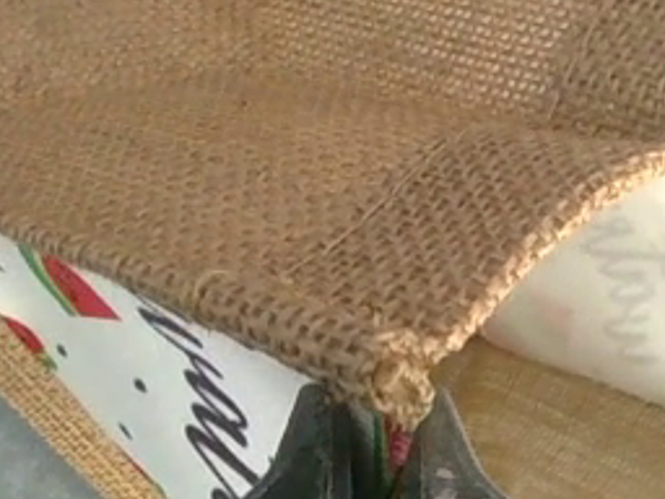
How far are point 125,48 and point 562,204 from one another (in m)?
0.102

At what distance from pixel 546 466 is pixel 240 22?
16.1cm

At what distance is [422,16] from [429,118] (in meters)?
0.029

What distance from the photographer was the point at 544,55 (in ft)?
0.509

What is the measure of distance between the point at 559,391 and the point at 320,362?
0.701 feet

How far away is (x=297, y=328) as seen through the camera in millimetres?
111

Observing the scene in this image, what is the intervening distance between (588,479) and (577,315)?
0.047 meters

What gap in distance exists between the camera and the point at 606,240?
261mm

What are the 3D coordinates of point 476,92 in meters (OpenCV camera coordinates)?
(0.023, -0.025, 0.159)

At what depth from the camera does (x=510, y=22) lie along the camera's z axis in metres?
0.162

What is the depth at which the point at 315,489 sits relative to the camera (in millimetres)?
100

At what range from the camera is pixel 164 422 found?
0.639 ft

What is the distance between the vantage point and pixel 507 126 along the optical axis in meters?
0.144

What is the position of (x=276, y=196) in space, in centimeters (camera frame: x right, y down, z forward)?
(-0.7, -0.7, 13.7)

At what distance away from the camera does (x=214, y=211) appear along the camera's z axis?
0.137m

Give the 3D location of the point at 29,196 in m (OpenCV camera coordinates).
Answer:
(-0.045, -0.008, 0.155)

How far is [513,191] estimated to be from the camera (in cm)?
12.6
